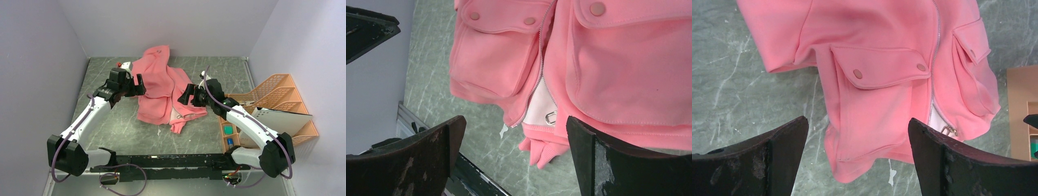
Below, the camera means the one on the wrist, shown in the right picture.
[request] After going 8 inches forward, am I still short of the flap pocket located at (881, 71)? Return a boolean.
[reply] False
[request] Lateral shift needed to align the end effector with the zipper located at (934, 69) (inches)?
[reply] Right: 5.1 inches
[request] I need to center on the flap pocket located at (881, 71). Shift left or right?
[reply] Right
[request] Distance the end effector must still advance to draw level with the zipper located at (934, 69) (inches)?
[reply] Approximately 6.4 inches
